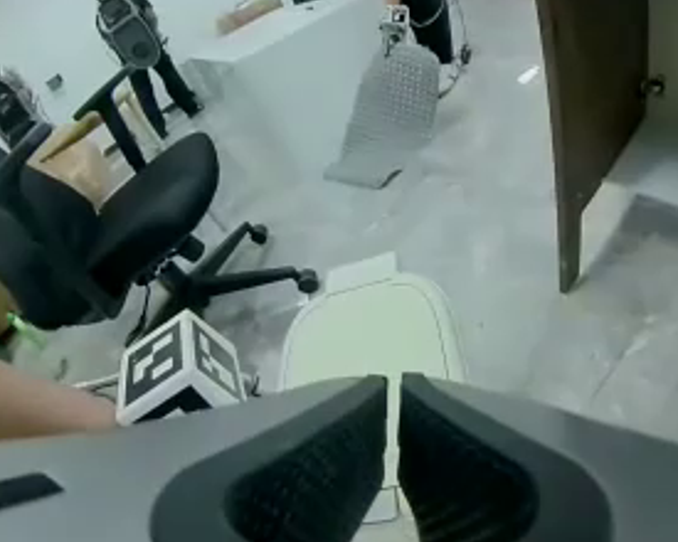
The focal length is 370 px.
Query: Give me the depth of the spot at column 168, row 188.
Result: 855 mm
Query: camera to the spot at column 131, row 262 distance pls
Result: 787 mm
Query: Is distance camera to the spot at column 494, row 161 smaller than 800 mm? Yes or no?
Result: no
Query: Depth check: is the spot at column 331, row 134 in front of the spot at column 573, row 326 from the camera's point of view? Yes or no?
Result: no
Query: Depth check: which is nearer the camera, the spot at column 538, row 237 or the spot at column 316, row 220?
Result: the spot at column 538, row 237
